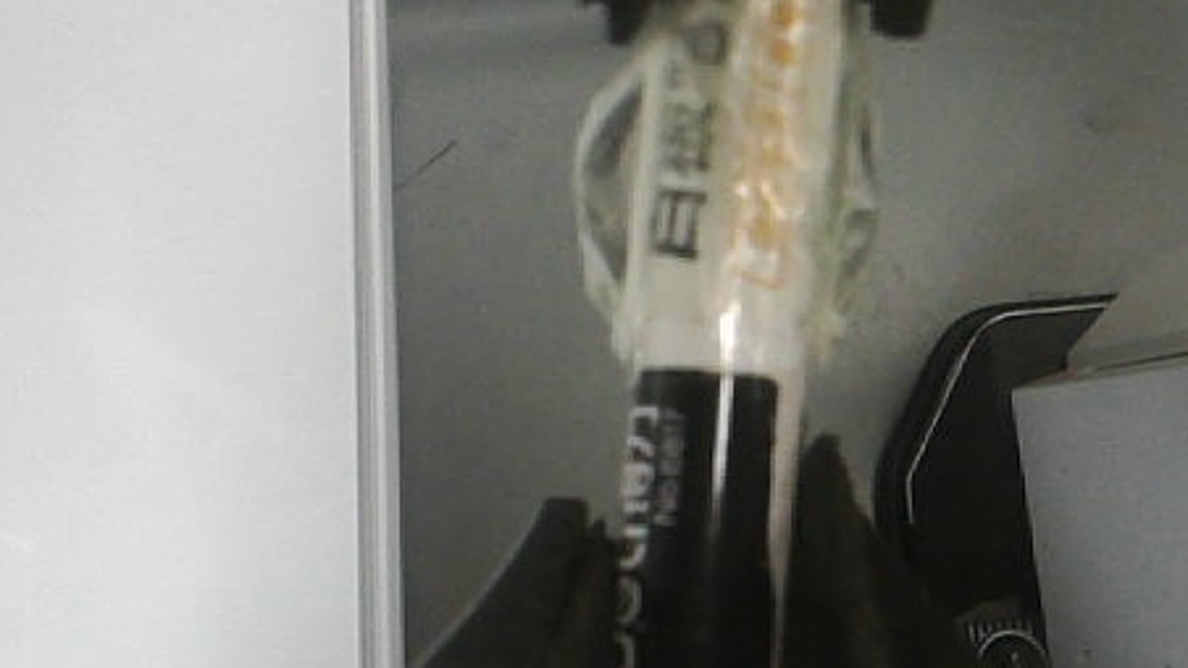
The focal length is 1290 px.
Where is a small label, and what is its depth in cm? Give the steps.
Position in the image: (695, 593)
Edge pixels: (621, 551), (766, 558)
Size in the image = sqrt((766 - 621)^2 + (558 - 551)^2) = 145 px
True size: about 1.2 cm
Distance = focal length * true size / size in the image = 1290 * 1.2 / 145 = 10.7 cm
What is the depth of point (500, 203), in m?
1.193
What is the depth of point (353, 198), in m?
0.448
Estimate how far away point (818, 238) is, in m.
0.113
